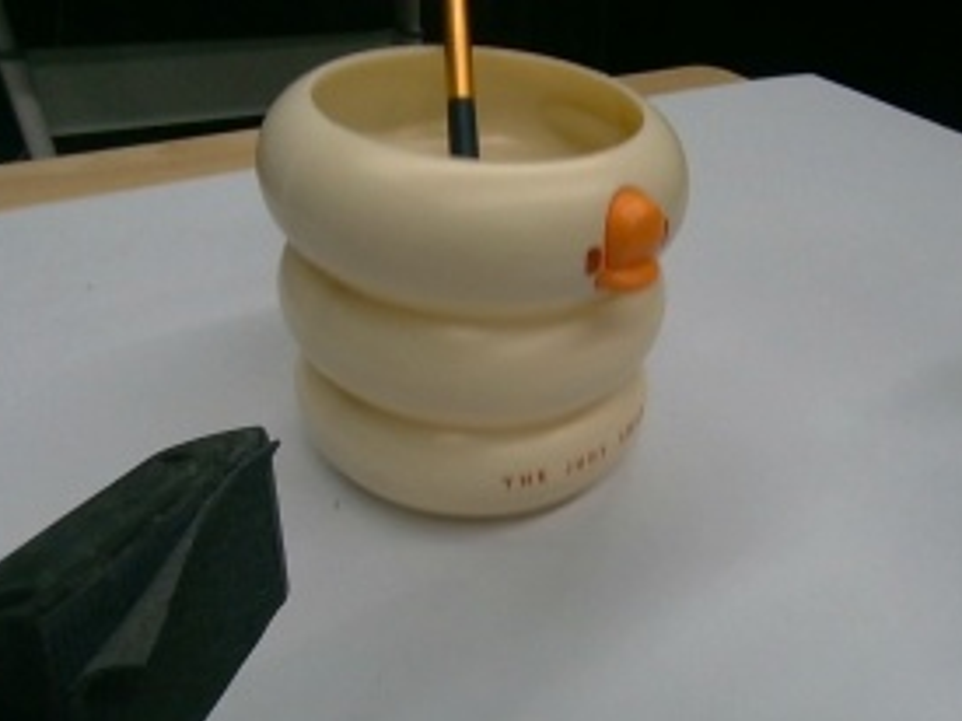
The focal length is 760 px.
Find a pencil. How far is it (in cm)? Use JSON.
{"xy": [460, 43], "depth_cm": 19.5}
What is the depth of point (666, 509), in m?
0.219
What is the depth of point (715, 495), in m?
0.226
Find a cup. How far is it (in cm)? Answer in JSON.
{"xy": [470, 278], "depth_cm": 15.4}
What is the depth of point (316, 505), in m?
0.205
